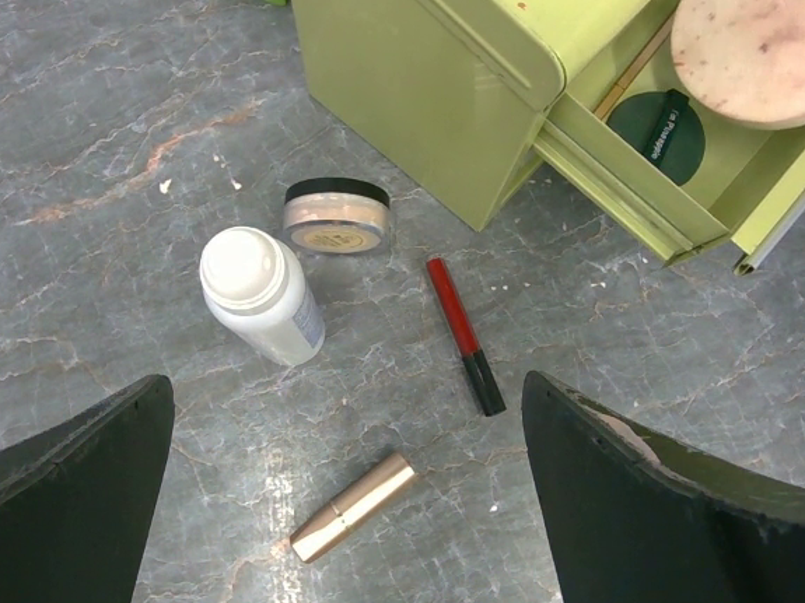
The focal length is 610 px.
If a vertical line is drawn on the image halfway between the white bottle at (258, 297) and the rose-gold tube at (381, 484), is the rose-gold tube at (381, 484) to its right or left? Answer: Right
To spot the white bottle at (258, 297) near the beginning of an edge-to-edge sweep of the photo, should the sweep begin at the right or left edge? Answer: Left
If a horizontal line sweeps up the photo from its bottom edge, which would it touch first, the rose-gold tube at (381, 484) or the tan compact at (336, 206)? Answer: The rose-gold tube
